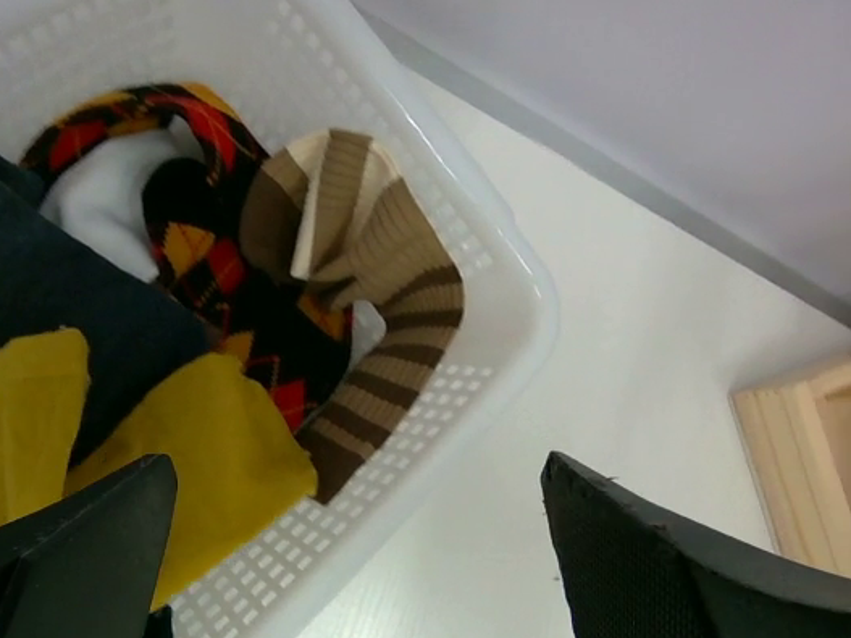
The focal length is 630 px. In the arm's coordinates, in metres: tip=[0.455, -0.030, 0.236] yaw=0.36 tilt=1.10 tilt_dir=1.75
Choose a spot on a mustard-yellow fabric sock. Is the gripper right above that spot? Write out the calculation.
Mustard-yellow fabric sock: at (244, 469)
Going straight down, the gripper lands at: (263, 486)
Gap right in the picture ≈ -0.007 m
Gap up in the picture ≈ 0.007 m
Picture right, in the arm's axes = (cos(yaw), sin(yaw)) = (cos(0.36), sin(0.36)) = (0.936, 0.352)
Picture up, in the arm's axes = (-sin(yaw), cos(yaw)) = (-0.352, 0.936)
Move = gap right · picture right + gap up · picture up = -0.007 · (0.936, 0.352) + 0.007 · (-0.352, 0.936) = (-0.009, 0.004) m
Goal = tip + move = (0.455, -0.030) + (-0.009, 0.004) = (0.446, -0.026) m
Length of the move = √((-0.009)² + 0.004²) = 0.010 m
Lined up (within 0.02 m)? 0.010 < 0.02, so yes
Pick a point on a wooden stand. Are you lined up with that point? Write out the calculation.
Wooden stand: at (796, 419)
Going straight down, the gripper lands at: (263, 486)
Gap right in the picture ≈ 0.379 m
Gap up in the picture ≈ 0.054 m
Picture right, in the arm's axes = (cos(yaw), sin(yaw)) = (cos(0.36), sin(0.36)) = (0.936, 0.352)
Picture up, in the arm's axes = (-sin(yaw), cos(yaw)) = (-0.352, 0.936)
Move = gap right · picture right + gap up · picture up = 0.379 · (0.936, 0.352) + 0.054 · (-0.352, 0.936) = (0.336, 0.184) m
Goal = tip + move = (0.455, -0.030) + (0.336, 0.184) = (0.791, 0.154) m
Length of the move = √(0.336² + 0.184²) = 0.383 m
Lined up (within 0.02 m)? 0.383 ≥ 0.02, so no
